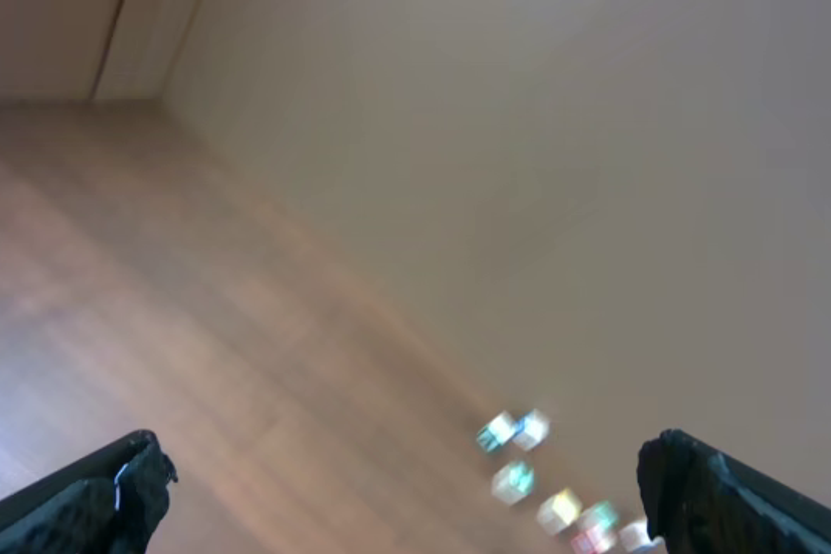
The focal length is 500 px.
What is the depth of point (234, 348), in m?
0.530
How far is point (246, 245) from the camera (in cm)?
65.5
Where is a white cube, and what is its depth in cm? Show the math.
Location: (536, 424)
Endpoints: (517, 444), (544, 417)
Size in pixels = √((544 - 517)² + (444 - 417)²) = 38 px
True size ≈ 5.6 cm
Depth = focal length · true size / size in pixels = 500 · 5.6 / 38 = 73.7 cm
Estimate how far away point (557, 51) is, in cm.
55.3
